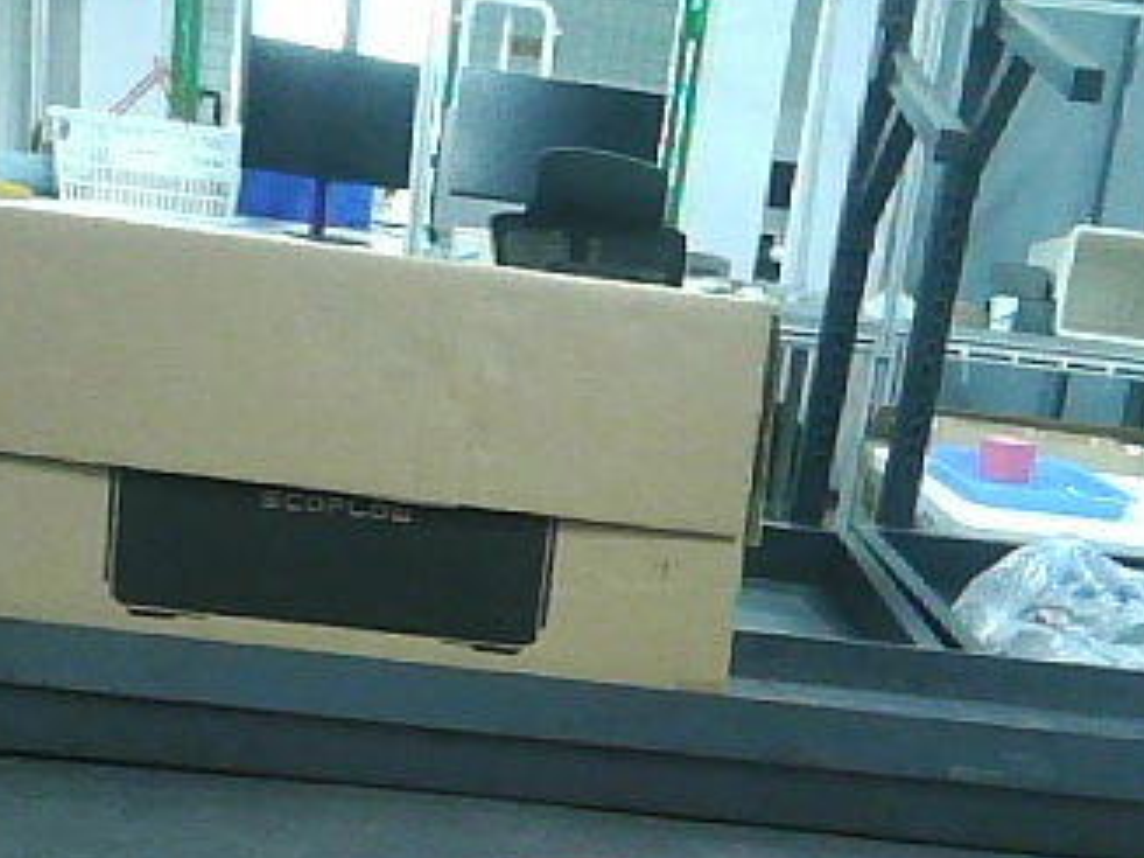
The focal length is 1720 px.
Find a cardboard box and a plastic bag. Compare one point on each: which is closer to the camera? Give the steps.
Cardboard box: pixel (190, 432), depth: about 91.2 cm
Plastic bag: pixel (1058, 604), depth: about 162.6 cm
Comparison: 91.2 < 162.6
Closer to the camera: cardboard box
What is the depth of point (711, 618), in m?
0.956
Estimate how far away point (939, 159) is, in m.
1.557
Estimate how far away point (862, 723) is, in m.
0.949
